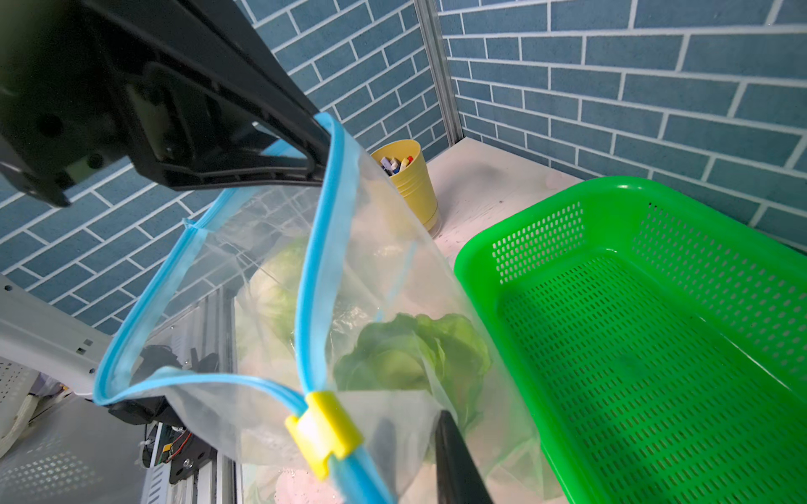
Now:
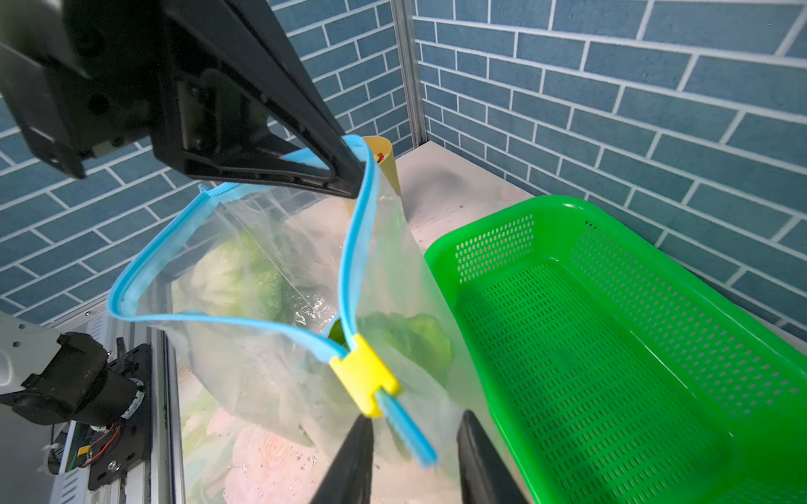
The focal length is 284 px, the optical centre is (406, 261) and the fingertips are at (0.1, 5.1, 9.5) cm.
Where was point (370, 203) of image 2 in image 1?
[341, 203]
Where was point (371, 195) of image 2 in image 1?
[341, 190]
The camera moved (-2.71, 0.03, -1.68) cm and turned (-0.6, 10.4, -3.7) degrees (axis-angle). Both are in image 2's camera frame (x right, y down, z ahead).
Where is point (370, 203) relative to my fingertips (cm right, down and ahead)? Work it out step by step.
Same point in image 1: (341, 203)
Lens distortion: small
Without the rotation = (341, 203) rotated by (0.6, -10.4, 3.7) degrees = (288, 190)
Disparity in x = 288 − 370 = -82 px
Pixels from centre = 288 − 406 = -118 px
Depth = (focal length × move right − pixels from centre × move ahead) ÷ disparity = (284 × (-2.71) − (-118) × (-1.68)) ÷ (-82) = (-769.64 − 198.24) ÷ (-82) = -967.88 ÷ (-82) = 11.8 cm
Right of the camera ≈ -1.5 cm
Down from the camera ≈ -2.2 cm
From the fingertips = (right, down, depth) − fingertips = (-1.5, -2.2, 11.8) − (0.1, 5.1, 9.5) = (-1.6, -7.3, 2.3) cm
If I closed now, would that point be between the fingertips? no
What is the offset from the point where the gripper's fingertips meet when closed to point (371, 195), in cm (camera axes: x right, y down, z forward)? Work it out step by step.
Same point in image 1: (341, 190)
Lens distortion: small
Without the rotation = (341, 190) rotated by (0.6, -10.4, 3.7) degrees = (289, 176)
Disparity in x = 289 − 371 = -82 px
Pixels from centre = 289 − 406 = -117 px
Depth = (focal length × move right − pixels from centre × move ahead) ÷ disparity = (284 × (-2.71) − (-117) × (-1.68)) ÷ (-82) = (-769.64 − 196.56) ÷ (-82) = -966.2 ÷ (-82) = 11.8 cm
Right of the camera = (x − centre x) × depth ÷ focal length = (371 − 406) × 11.8 ÷ 284 = -1.5 cm
Down from the camera = (y − centre y) × depth ÷ focal length = (195 − 261) × 11.8 ÷ 284 = -2.7 cm
From the fingertips = (right, down, depth) − fingertips = (-1.5, -2.7, 11.8) − (0.1, 5.1, 9.5) = (-1.6, -7.8, 2.3) cm
If I closed now, would that point be between the fingertips? no
